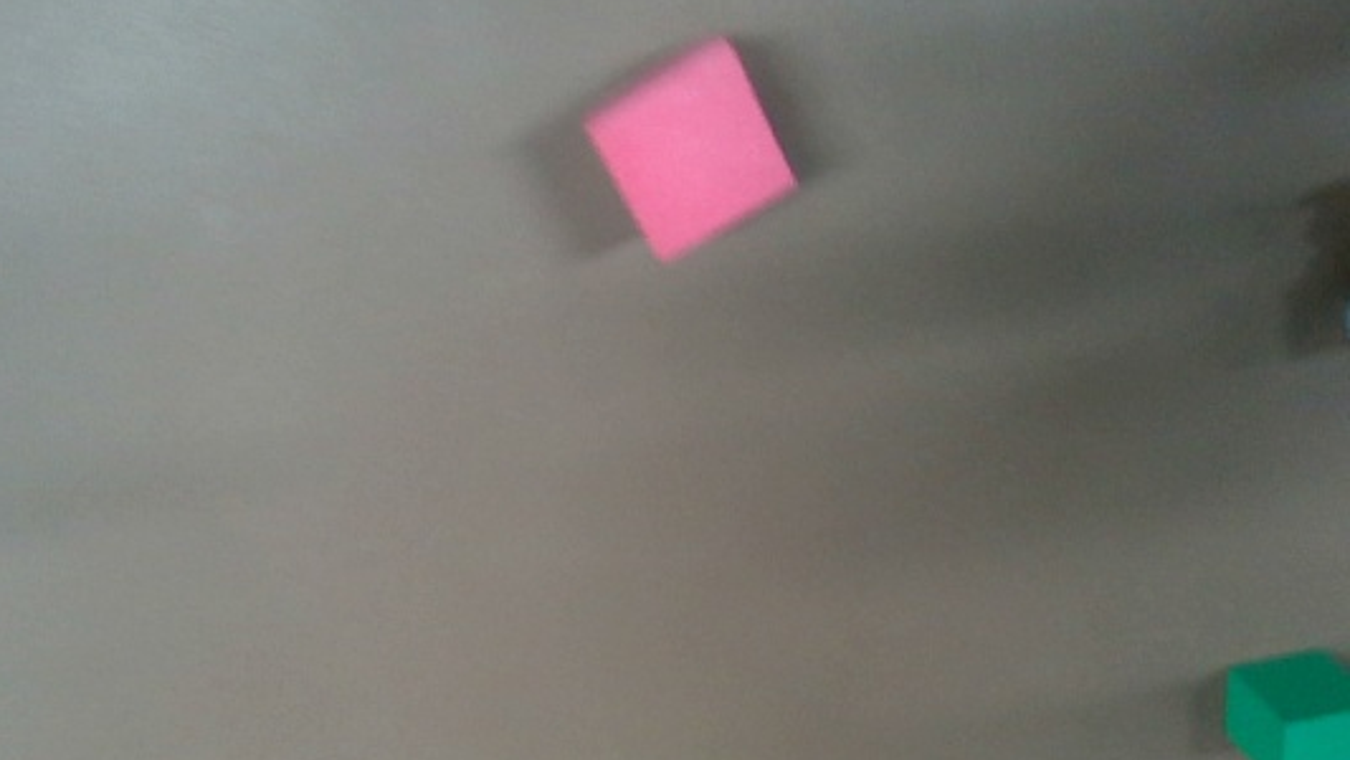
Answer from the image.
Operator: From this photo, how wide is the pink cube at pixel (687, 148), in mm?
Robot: Around 60 mm, I'd say.
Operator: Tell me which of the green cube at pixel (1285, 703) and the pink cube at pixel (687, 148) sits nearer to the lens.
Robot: The pink cube is closest.
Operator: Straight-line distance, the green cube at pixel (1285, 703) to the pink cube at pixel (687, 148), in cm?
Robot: That's roughly 43.5 cm.
